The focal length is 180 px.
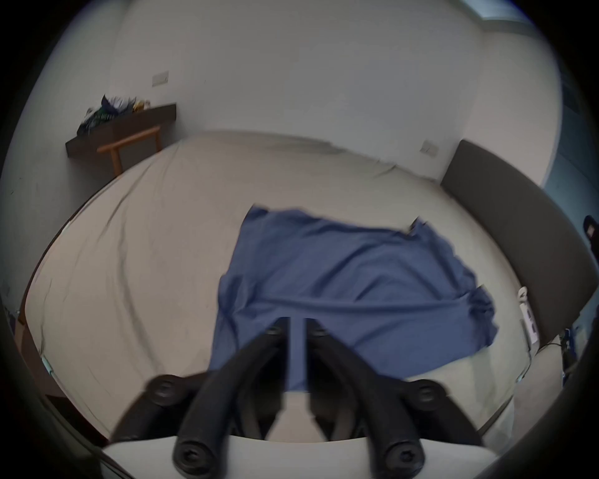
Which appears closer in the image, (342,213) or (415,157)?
(342,213)

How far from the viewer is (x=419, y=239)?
1.442 feet

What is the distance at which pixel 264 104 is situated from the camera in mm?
955

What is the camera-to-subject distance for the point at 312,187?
569mm

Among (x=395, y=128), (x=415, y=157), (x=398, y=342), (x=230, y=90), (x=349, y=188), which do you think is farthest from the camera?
(x=415, y=157)

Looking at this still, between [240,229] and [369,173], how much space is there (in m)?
0.751

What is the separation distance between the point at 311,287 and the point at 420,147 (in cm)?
146.5

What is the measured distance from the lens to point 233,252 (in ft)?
1.033

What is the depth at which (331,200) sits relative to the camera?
527mm

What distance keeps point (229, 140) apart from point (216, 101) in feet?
1.475

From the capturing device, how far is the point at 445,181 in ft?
3.722

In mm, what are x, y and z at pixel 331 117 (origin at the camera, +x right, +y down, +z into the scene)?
(213, -833, 1009)

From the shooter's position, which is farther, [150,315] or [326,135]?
[326,135]

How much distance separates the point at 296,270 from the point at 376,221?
1.038 ft

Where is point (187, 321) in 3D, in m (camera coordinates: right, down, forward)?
(-0.161, 0.117, 0.205)

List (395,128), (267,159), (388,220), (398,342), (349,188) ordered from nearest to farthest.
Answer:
(398,342) → (388,220) → (349,188) → (267,159) → (395,128)

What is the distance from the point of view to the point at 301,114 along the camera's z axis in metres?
1.006

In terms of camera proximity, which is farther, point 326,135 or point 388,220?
point 326,135

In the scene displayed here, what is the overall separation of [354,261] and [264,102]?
46.78 inches

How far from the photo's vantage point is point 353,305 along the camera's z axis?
0.274m

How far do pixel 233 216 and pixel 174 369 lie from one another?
0.326m

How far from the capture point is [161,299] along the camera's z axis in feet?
0.705

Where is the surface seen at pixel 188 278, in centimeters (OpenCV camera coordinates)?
(-18.6, 6.4, 25.5)
